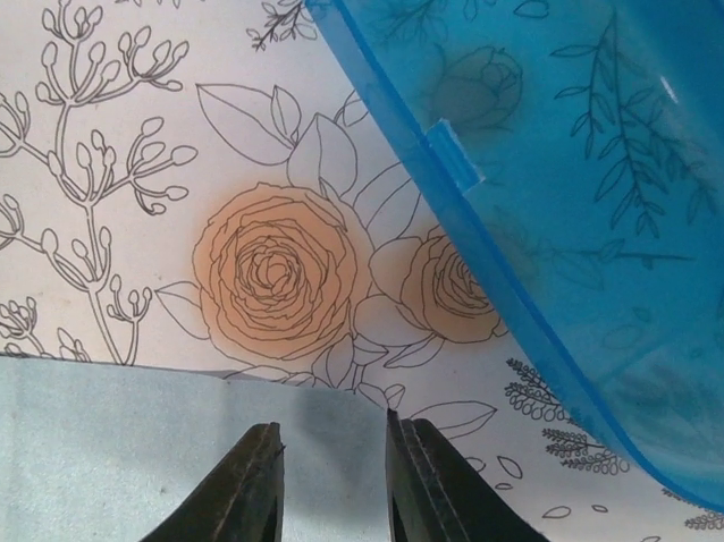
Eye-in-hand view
In this view, are the fingertips located to the right of the light blue cloth near 16,450?

Yes

In the picture, would the light blue cloth near 16,450 be moved right or left to get to the blue case near 595,124?

right

If the blue case near 595,124 were slid to the light blue cloth near 16,450, which way would it move in the image, down or up?

down

